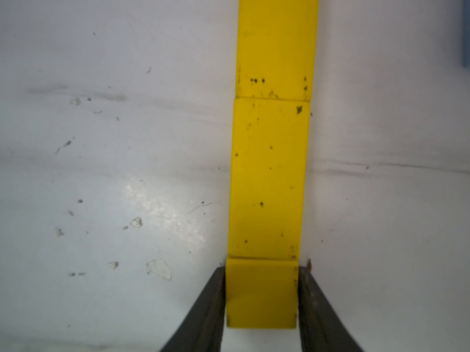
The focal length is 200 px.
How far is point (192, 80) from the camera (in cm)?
8.8
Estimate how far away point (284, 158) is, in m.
0.078
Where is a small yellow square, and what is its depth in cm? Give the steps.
Position in the image: (261, 295)
Opposite edges: (226, 292), (297, 293)
Size in pixels = sqrt((297 - 226)^2 + (293 - 292)^2) = 71 px
Actual size ≈ 3.0 cm
Distance = focal length * actual size / size in pixels = 200 * 3.0 / 71 = 8.5 cm
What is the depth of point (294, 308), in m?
0.083
